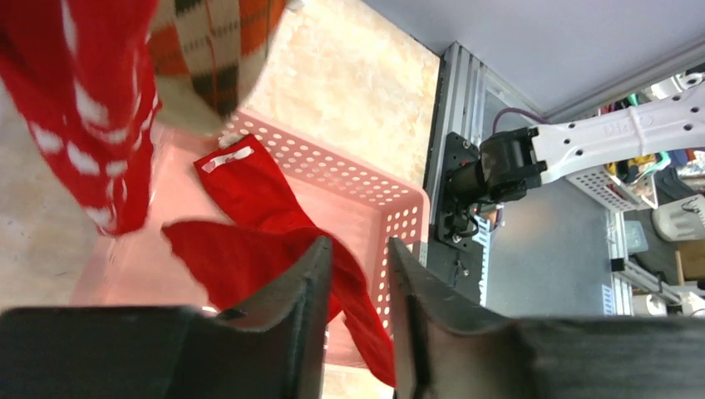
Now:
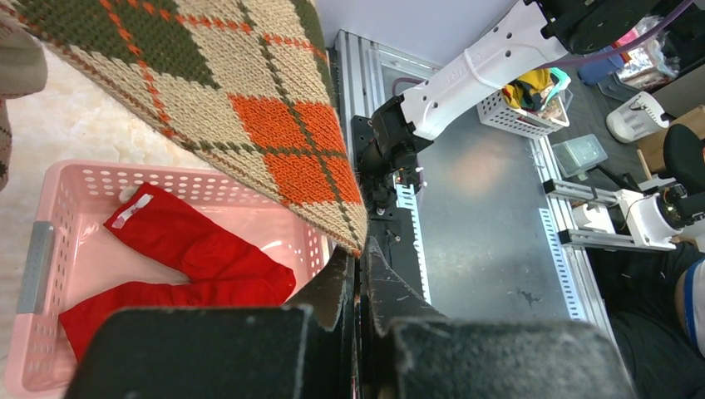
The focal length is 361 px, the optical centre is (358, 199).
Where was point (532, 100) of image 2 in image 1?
[627, 171]
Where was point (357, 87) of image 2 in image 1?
[459, 104]
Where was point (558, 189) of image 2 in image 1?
[626, 271]
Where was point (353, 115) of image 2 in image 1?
[450, 131]
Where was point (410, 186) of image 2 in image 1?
[487, 221]
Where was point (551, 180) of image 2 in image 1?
[621, 259]
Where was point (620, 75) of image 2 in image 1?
[679, 171]
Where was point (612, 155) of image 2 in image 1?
[650, 248]
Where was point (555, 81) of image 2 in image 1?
[658, 159]
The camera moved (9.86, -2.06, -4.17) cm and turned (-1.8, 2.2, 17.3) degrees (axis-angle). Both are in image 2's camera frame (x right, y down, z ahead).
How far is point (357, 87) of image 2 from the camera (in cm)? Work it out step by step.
Same point in image 1: (459, 104)
Lens distortion: small
Without the rotation = (459, 104) rotated by (1.8, -2.2, -17.3) degrees = (411, 69)
Shift in x = 411 − 357 = 54 px
Pixels from centre = 411 − 358 = 53 px
Depth = (focal length × move right − pixels from centre × move ahead) / shift = (361 × 9.86 − 53 × (-4.17)) / 54 = (3559.46 − (-221.01)) / 54 = 3780.47 / 54 = 70.0 cm
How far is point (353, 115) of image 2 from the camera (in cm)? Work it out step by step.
Same point in image 1: (450, 131)
Lens distortion: small
Without the rotation = (450, 131) rotated by (1.8, -2.2, -17.3) degrees = (410, 98)
Shift in x = 410 − 353 = 57 px
Pixels from centre = 410 − 358 = 52 px
Depth = (focal length × move right − pixels from centre × move ahead) / shift = (361 × 9.86 − 52 × (-4.17)) / 57 = (3559.46 − (-216.84)) / 57 = 3776.3 / 57 = 66.3 cm
